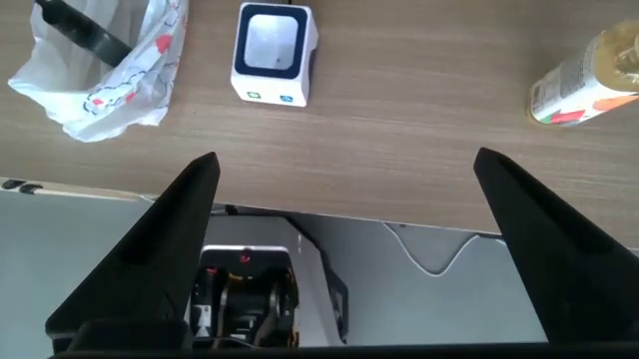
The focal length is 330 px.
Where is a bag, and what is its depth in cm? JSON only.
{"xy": [96, 98], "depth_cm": 41.5}
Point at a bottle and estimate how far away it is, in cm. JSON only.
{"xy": [591, 85], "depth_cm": 31.3}
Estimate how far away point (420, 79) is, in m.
0.449
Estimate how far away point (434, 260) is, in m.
1.159
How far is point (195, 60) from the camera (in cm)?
48.9
